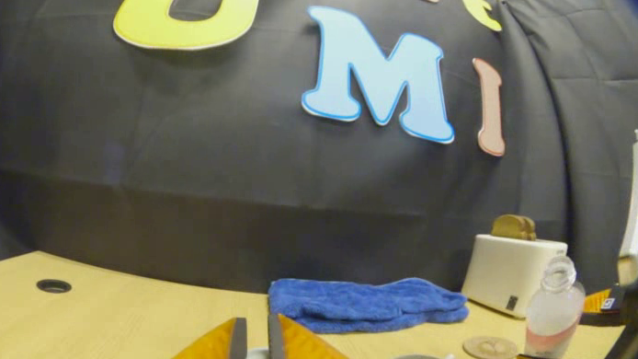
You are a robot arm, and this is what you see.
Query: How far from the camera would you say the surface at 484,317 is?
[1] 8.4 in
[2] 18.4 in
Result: [2]
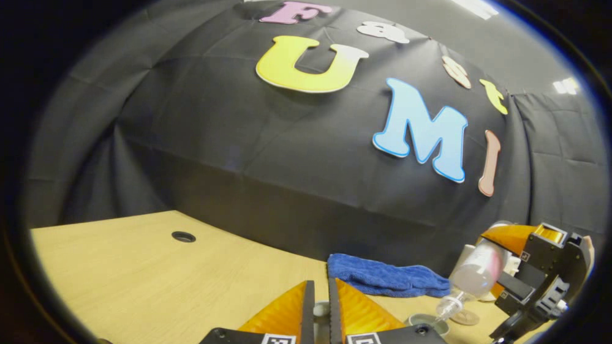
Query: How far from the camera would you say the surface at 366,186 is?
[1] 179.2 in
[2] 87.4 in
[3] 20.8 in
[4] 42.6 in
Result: [3]
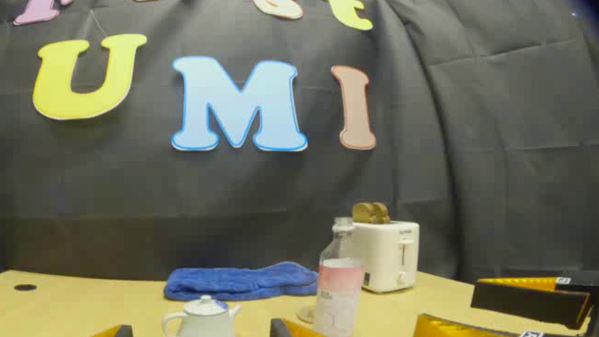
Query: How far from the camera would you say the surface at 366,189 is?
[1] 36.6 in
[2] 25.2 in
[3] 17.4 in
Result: [1]
